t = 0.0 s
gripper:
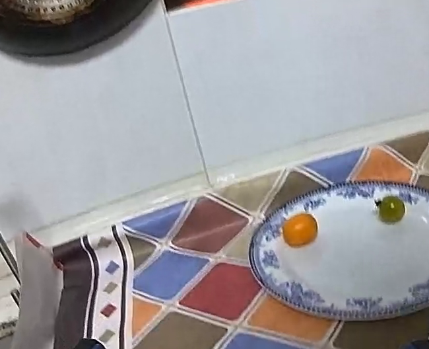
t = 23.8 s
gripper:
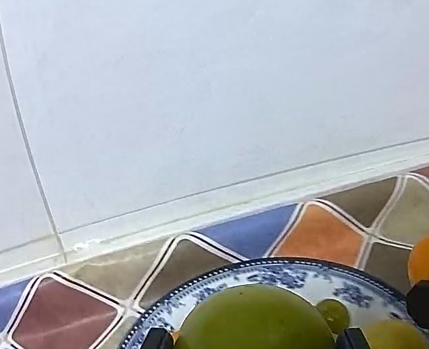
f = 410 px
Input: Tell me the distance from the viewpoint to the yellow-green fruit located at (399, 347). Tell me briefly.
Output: Maybe 19.0 cm.
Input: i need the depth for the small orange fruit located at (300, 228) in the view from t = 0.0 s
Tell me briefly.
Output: Approximately 38.6 cm.
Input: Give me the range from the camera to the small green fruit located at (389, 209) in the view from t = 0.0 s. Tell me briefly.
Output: Looks like 38.6 cm.
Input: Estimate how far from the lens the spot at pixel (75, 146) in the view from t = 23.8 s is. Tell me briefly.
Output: Maybe 28.0 cm.
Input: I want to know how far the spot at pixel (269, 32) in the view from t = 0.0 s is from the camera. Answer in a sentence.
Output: The camera is 43.6 cm from the spot at pixel (269, 32) in the view from t = 0.0 s.
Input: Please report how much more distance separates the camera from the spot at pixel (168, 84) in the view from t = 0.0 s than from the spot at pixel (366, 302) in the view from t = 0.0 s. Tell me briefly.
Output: Roughly 14.6 cm.
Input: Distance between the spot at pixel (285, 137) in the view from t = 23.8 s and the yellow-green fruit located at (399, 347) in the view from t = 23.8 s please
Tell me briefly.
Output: Straight line: 19.7 cm.
